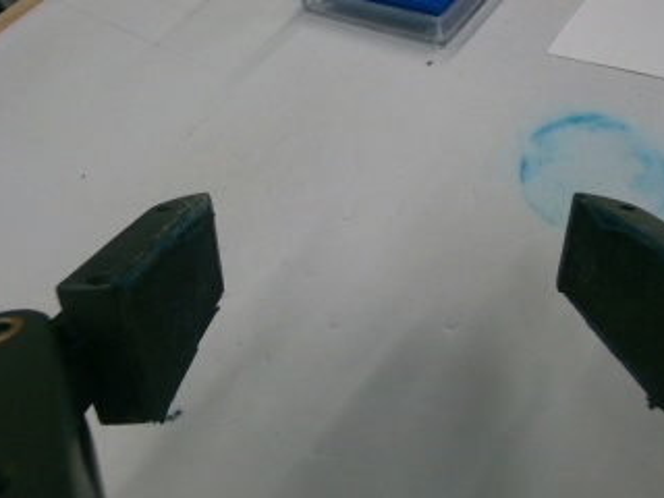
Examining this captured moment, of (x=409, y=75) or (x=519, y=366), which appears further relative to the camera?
(x=409, y=75)

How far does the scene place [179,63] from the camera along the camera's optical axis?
24.7cm

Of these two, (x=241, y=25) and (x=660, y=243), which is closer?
(x=660, y=243)

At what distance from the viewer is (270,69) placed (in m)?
0.220

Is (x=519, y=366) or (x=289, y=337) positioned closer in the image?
(x=519, y=366)

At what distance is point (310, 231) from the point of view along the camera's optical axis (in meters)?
0.163

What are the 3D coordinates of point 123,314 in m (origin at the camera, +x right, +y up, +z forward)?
(-0.031, -0.010, 0.069)

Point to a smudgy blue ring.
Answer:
(598, 169)

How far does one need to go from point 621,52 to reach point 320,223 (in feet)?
0.424

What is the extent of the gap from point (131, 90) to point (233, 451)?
20.0 cm

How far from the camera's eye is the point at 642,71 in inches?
6.00

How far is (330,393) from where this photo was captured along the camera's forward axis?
131 mm

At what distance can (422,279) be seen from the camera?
0.459 feet

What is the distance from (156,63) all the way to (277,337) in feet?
0.613

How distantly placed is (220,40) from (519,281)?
0.205 metres

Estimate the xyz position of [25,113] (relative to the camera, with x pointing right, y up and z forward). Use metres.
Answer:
(-0.173, 0.077, 0.269)

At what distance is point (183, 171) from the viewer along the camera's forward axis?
20.1 centimetres

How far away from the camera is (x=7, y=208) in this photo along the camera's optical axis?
0.742 ft
